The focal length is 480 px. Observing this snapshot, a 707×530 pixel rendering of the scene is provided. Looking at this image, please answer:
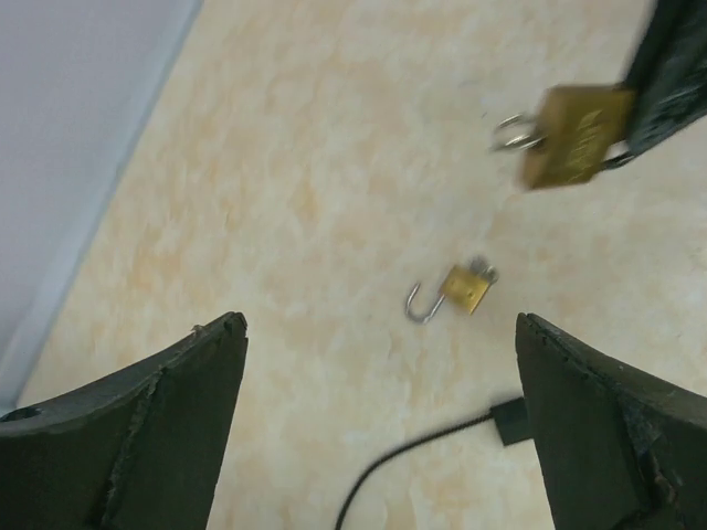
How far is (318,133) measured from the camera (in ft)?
1.697

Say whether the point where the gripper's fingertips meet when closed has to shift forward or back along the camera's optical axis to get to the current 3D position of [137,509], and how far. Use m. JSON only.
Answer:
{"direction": "back", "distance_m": 0.063}

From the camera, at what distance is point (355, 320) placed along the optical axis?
0.461 m

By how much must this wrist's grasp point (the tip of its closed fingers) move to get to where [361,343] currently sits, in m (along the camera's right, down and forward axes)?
(0.000, 0.056, 0.305)

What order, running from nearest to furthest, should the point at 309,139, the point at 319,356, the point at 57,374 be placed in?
the point at 319,356 → the point at 309,139 → the point at 57,374

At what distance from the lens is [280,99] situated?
54.4 centimetres

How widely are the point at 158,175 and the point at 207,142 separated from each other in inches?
2.85

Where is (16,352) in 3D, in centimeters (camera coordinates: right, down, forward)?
(-40.6, 10.6, 59.3)

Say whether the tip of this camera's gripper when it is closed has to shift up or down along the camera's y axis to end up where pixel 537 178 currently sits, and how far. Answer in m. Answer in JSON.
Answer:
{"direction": "up", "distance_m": 0.050}

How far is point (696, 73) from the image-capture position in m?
0.147

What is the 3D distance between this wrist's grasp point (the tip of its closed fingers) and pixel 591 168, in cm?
9.7

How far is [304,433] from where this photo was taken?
45.6cm

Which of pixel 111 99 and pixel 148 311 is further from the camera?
pixel 111 99

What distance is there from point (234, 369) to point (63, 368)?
1.746ft

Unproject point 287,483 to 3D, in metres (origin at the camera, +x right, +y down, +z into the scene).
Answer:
(-0.061, 0.205, 0.452)

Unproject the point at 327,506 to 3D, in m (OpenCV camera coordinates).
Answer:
(-0.023, 0.220, 0.434)

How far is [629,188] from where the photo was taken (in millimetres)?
401

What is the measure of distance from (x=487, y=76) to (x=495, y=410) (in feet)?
1.041

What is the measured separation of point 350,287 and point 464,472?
0.639 feet

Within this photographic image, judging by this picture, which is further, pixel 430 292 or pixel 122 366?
pixel 122 366

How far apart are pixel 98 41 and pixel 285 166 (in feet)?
0.866

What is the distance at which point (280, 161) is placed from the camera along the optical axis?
1.729ft

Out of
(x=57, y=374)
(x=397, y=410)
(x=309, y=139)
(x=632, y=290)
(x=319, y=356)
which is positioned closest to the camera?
(x=632, y=290)

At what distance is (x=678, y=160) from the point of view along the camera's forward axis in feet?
1.283

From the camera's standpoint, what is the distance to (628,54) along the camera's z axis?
16.66 inches

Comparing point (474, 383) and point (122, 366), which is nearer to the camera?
point (474, 383)

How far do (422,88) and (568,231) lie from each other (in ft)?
0.678
